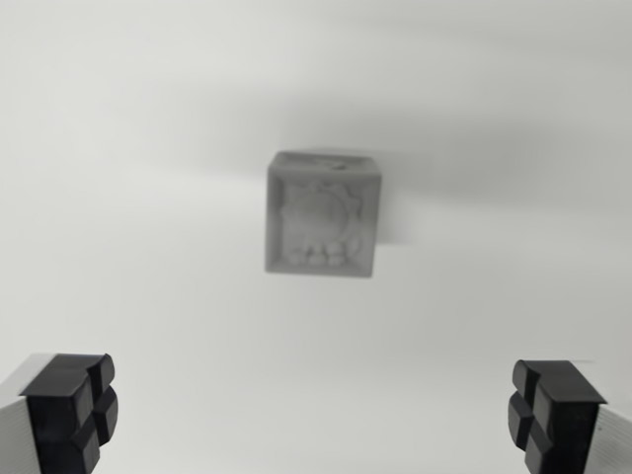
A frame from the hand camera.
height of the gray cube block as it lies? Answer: About 2.0 in
